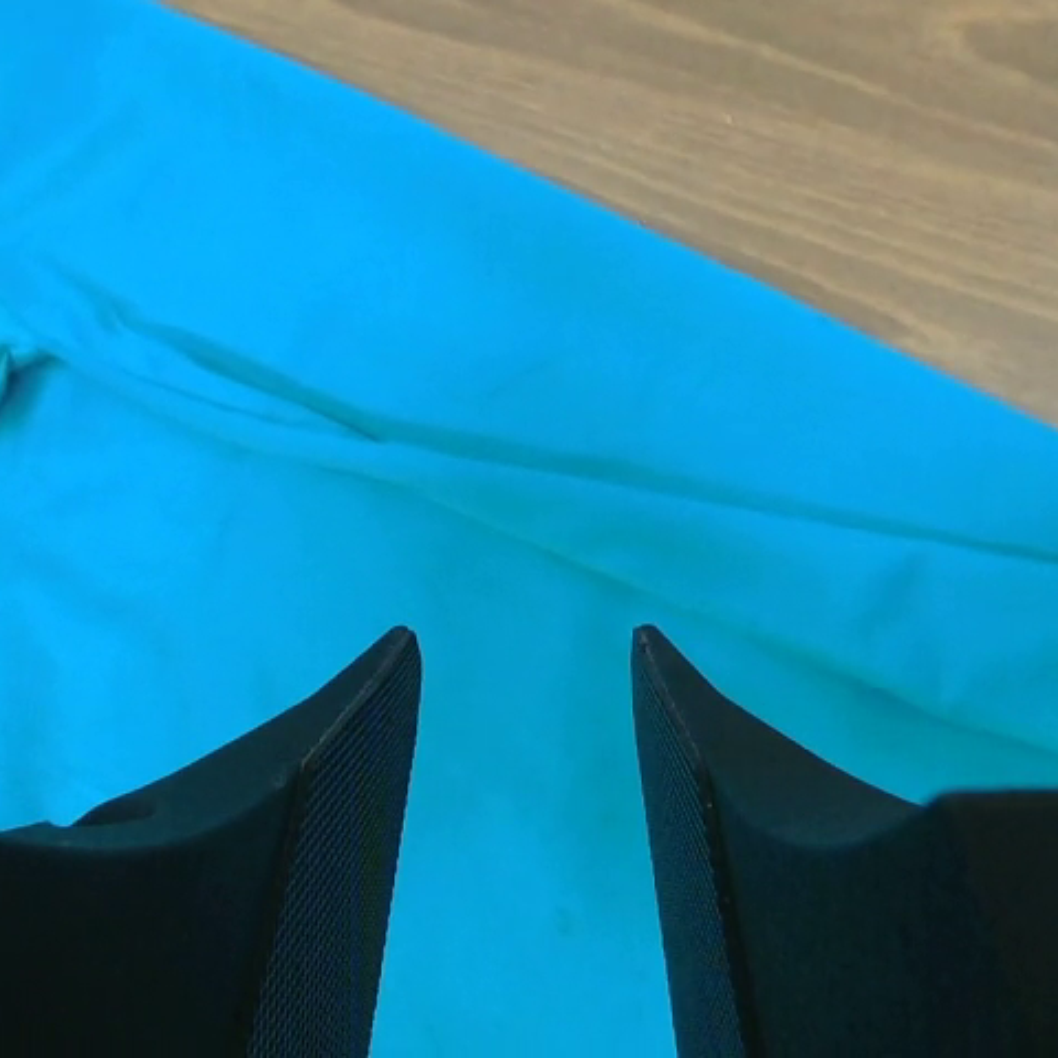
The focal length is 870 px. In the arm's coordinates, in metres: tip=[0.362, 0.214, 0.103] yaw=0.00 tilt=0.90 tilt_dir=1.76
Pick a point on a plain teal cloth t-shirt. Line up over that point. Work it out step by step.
Plain teal cloth t-shirt: at (243, 375)
Spot straight below the gripper: (606, 607)
Gap right in the image: about -0.108 m
Gap up in the image: about 0.067 m
Image right, in the arm's axes = (cos(yaw), sin(yaw)) = (cos(0.00), sin(0.00)) = (1.000, 0.000)
Image up, in the arm's axes = (-sin(yaw), cos(yaw)) = (0.000, 1.000)
Move = gap right * image right + gap up * image up = -0.108 * (1.000, 0.000) + 0.067 * (0.000, 1.000) = (-0.108, 0.067) m
Target = tip + move = (0.362, 0.214) + (-0.108, 0.067) = (0.254, 0.281) m
Distance to move = sqrt((-0.108)^2 + 0.067^2) = 0.127 m
Lined up before the move (within 0.02 m)? 0.127 >= 0.02, so no
